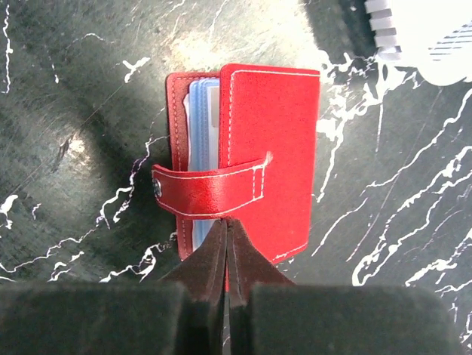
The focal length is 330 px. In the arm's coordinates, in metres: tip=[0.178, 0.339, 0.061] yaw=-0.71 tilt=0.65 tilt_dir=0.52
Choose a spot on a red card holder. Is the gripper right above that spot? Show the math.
Red card holder: at (255, 190)
Where the gripper would land: (207, 197)
Offset right in the picture: about 0.016 m
Offset up in the picture: about 0.014 m
Picture right, in the arm's axes = (cos(yaw), sin(yaw)) = (cos(-0.71), sin(-0.71)) = (0.758, -0.652)
Picture up, in the arm's axes = (-sin(yaw), cos(yaw)) = (0.652, 0.758)
Move = offset right * picture right + offset up * picture up = 0.016 * (0.758, -0.652) + 0.014 * (0.652, 0.758) = (0.021, 0.000) m
New position = tip + move = (0.178, 0.339) + (0.021, 0.000) = (0.199, 0.339) m
Length of the move = sqrt(0.021^2 + 0.000^2) = 0.021 m
Lined up (within 0.02 m)? 0.021 >= 0.02, so no
